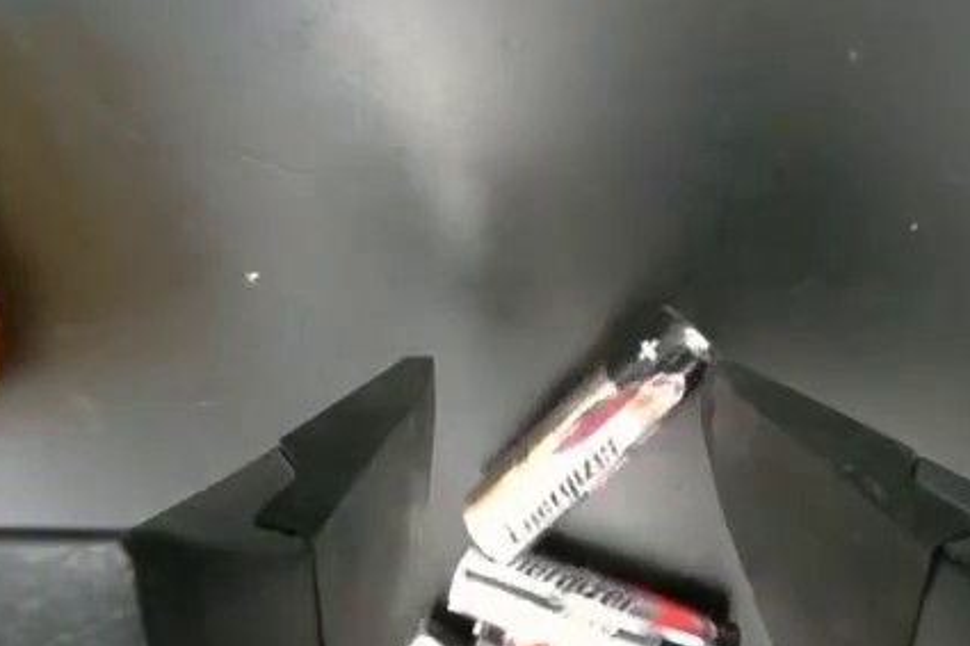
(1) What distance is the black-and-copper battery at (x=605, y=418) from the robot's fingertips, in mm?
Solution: around 8 mm
